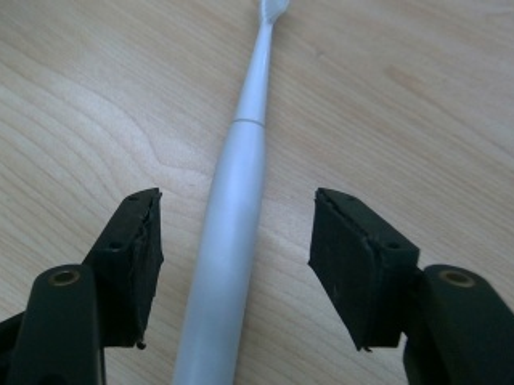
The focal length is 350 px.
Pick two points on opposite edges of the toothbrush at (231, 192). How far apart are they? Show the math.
True span: about 2.2 cm
Endpoints: (213, 189), (260, 197)
Span in pixels = sqrt((260 - 213)^2 + (197 - 189)^2) = 48 px
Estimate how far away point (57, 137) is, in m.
0.186
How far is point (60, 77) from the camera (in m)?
0.193
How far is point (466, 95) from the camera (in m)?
0.177
